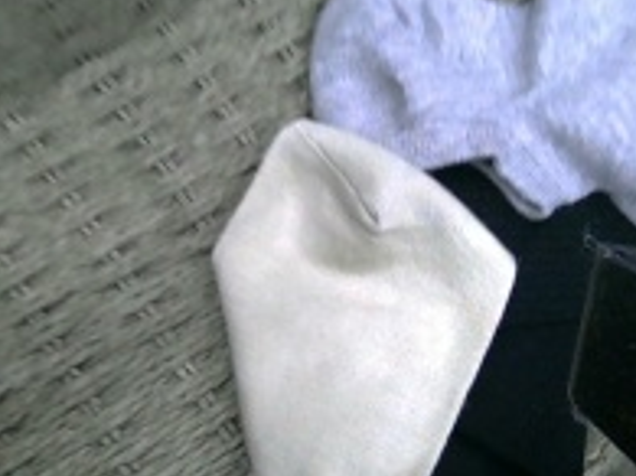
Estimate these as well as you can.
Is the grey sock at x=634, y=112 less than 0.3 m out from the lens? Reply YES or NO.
YES

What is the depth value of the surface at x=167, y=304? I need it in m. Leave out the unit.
0.203

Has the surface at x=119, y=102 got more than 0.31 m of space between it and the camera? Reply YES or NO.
NO

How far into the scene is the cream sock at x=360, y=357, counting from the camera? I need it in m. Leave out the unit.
0.188

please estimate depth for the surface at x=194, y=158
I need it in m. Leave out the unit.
0.212

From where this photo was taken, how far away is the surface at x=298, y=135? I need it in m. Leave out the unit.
0.201

